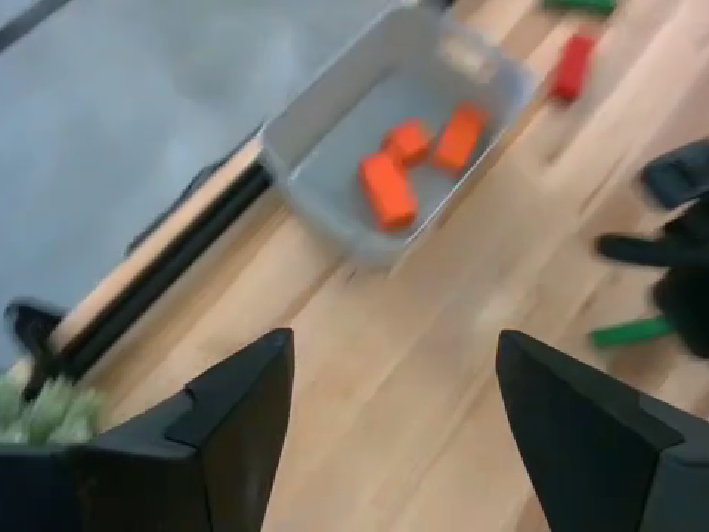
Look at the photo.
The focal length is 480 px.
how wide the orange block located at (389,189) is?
That'd be about 35mm.
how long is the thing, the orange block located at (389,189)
66mm, roughly.
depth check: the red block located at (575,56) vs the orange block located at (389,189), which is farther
The red block is more distant.
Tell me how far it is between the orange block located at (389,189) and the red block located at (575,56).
I'd say 250mm.
